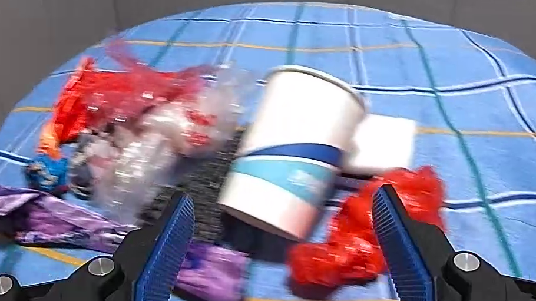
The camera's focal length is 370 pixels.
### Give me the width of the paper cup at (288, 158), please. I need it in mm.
56 millimeters

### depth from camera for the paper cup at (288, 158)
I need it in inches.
7.4 inches

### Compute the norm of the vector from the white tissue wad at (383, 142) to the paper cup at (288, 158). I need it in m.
0.084 meters

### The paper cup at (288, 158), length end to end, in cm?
9.1 centimeters

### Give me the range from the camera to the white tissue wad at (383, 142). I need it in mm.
240 millimeters

